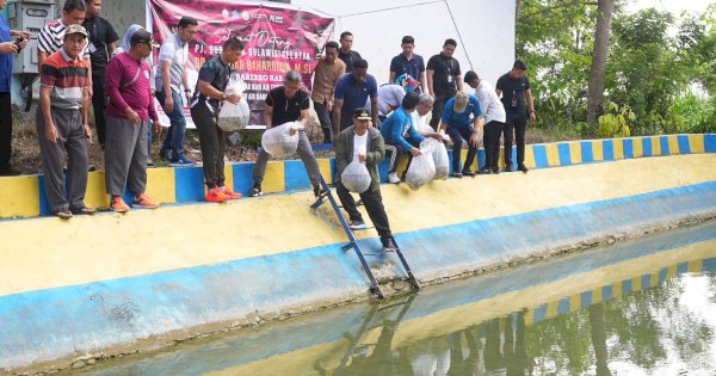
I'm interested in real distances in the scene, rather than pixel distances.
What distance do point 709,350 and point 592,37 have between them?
21043mm

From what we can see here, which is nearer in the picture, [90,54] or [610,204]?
[90,54]

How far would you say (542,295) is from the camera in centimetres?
1069

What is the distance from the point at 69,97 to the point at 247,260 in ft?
7.25

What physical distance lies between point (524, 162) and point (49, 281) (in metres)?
8.23

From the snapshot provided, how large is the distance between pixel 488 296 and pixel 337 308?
1.73 m

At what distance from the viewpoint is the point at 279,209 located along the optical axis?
10719mm

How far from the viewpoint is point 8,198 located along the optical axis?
29.1 feet

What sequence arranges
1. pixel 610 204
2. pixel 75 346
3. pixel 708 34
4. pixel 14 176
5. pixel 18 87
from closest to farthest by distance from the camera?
1. pixel 75 346
2. pixel 14 176
3. pixel 18 87
4. pixel 610 204
5. pixel 708 34

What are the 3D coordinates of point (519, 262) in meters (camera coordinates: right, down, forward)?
(1.97, 0.90, 12.46)

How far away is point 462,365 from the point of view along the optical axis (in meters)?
7.95

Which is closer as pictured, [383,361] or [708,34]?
[383,361]

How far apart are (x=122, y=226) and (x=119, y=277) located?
0.69 m

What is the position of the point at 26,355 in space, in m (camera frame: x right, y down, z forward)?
(-2.40, 1.21, 7.40)

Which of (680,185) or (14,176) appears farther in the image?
(680,185)

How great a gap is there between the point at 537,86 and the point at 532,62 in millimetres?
1415

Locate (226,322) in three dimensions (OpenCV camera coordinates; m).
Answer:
(-1.14, 1.16, 8.82)

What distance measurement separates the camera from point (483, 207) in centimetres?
1303

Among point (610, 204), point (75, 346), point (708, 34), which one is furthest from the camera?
point (708, 34)

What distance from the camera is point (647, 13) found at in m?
23.6

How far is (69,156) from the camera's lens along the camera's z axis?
9.02 m

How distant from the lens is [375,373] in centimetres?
771

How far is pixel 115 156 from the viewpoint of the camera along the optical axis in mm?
9344
